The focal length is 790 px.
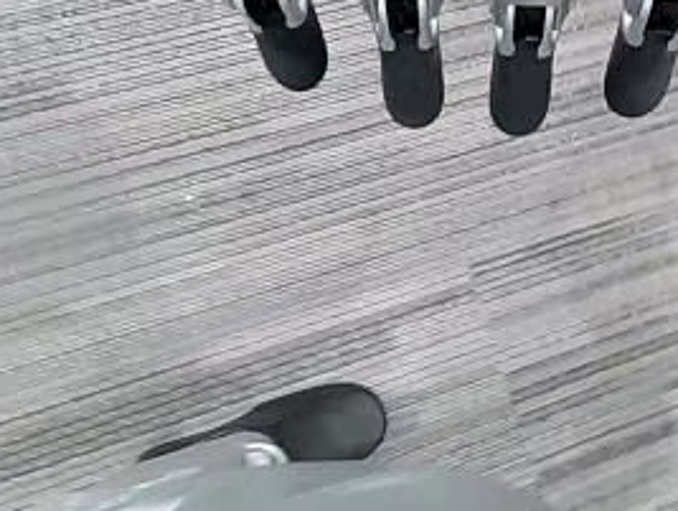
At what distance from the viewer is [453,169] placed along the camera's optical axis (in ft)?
2.082

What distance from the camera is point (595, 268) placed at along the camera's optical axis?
2.073 ft

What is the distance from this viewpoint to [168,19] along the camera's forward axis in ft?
2.144

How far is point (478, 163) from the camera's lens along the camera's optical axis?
25.01 inches

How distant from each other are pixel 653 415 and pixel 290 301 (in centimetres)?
30.6

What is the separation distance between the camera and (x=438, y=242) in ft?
2.070

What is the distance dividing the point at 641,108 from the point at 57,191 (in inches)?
20.63

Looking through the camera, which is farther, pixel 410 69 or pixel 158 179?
pixel 158 179

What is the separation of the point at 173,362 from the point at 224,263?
80mm

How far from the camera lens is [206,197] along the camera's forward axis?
63.5cm

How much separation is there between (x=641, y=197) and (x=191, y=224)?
0.361 metres

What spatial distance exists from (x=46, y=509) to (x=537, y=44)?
556 millimetres

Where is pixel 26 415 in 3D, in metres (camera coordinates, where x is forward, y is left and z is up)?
(0.622, 0.214, -0.112)

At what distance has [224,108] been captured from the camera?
64.2 cm

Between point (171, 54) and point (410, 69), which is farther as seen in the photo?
point (171, 54)

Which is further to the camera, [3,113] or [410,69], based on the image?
[3,113]

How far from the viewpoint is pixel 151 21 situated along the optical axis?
0.652 meters

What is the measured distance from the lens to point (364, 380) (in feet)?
2.045

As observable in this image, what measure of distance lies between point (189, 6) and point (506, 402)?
401mm

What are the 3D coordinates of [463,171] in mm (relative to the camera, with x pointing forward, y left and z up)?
(635, -101, 67)

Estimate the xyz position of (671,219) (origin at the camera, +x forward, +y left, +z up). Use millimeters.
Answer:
(637, -280, 29)
